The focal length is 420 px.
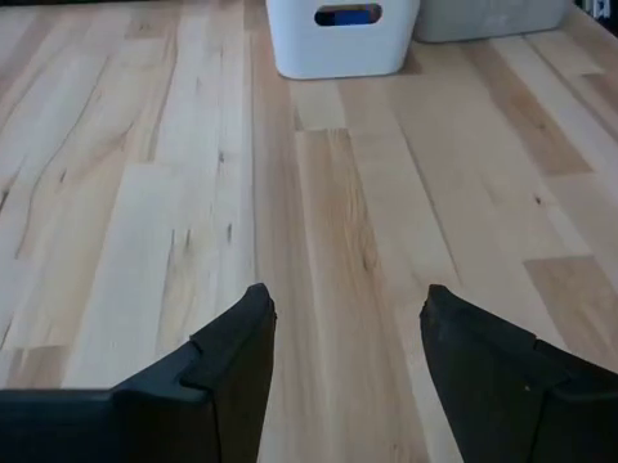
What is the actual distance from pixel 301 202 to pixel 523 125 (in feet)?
0.675

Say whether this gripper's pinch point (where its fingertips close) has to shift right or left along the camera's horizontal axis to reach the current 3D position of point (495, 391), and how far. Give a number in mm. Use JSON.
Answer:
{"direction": "right", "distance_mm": 22}

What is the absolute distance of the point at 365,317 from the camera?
0.232 meters

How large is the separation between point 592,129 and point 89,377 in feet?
1.330

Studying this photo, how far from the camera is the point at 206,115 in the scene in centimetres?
36.0

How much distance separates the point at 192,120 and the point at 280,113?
75 mm

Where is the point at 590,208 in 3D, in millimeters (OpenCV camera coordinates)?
(194, -16, 286)

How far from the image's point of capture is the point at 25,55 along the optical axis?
0.431m

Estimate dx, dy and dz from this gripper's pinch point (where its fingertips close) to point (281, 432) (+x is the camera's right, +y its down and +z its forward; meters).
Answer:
(-0.023, 0.073, 0.083)

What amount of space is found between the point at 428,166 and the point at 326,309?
147 millimetres

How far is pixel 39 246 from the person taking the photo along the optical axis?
0.265m

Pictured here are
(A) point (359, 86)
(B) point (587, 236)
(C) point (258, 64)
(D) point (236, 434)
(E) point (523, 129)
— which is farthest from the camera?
(C) point (258, 64)

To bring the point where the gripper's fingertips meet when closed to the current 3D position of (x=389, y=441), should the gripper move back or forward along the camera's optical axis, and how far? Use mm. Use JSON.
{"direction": "forward", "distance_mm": 80}

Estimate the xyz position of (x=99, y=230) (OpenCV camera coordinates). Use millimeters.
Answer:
(-138, 0, 274)

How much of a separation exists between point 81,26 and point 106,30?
34 millimetres

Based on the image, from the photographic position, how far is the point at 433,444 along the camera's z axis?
0.189 metres

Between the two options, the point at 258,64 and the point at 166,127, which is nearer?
the point at 166,127

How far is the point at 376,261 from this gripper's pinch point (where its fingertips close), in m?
0.151

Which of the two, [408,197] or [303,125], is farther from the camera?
[303,125]

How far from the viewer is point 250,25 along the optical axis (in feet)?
1.562

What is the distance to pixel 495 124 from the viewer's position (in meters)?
0.351

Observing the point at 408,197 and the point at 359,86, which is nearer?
the point at 408,197

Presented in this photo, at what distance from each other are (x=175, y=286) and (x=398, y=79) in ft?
0.939

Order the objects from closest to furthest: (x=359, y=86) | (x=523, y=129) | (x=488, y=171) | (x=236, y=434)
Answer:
(x=236, y=434)
(x=488, y=171)
(x=523, y=129)
(x=359, y=86)

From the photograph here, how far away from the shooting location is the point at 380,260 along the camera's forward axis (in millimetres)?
258

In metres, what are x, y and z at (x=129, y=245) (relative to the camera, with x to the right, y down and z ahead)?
(-0.115, 0.009, 0.266)

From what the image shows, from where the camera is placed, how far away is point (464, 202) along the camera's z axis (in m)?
0.290
